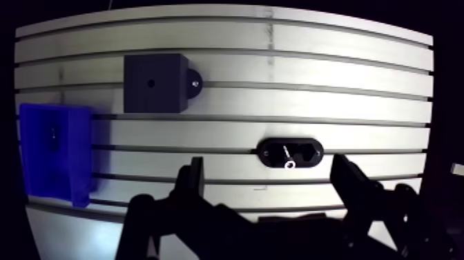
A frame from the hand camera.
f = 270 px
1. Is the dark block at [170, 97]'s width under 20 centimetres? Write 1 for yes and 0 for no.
1
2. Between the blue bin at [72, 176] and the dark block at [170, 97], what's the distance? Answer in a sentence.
My estimate is 19.0 centimetres.
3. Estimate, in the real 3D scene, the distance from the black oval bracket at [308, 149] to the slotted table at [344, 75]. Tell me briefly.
Looks like 13.3 centimetres.
